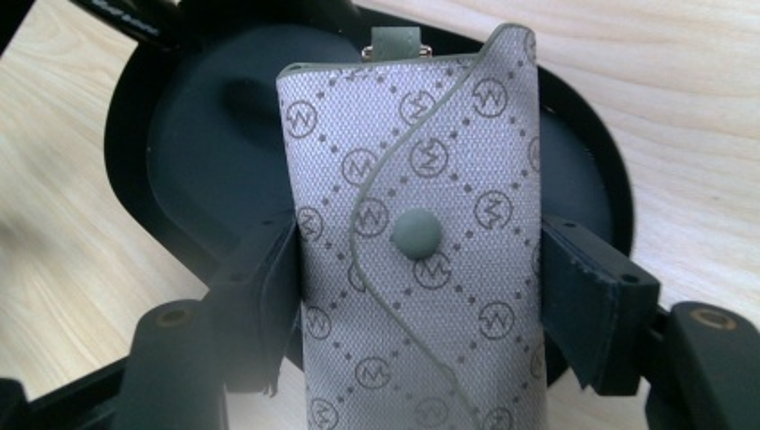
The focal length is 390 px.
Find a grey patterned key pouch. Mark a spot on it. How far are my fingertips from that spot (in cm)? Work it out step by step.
Where the fingertips would meet: pixel (409, 244), depth ≈ 11.2 cm
Grey patterned key pouch: pixel (413, 129), depth ≈ 8.1 cm
Forward = object depth - fingertip depth = 8.1 - 11.2 = -3.1 cm
Right of the fingertips ≈ -0.2 cm
Down from the fingertips ≈ -2.6 cm
Straight-line distance = √(forward² + right² + down²) = √((-3.1)² + (-0.2)² + (-2.6)²) = 4.1 cm
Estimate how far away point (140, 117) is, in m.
0.26
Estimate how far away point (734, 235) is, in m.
0.14
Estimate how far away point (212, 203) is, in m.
0.23
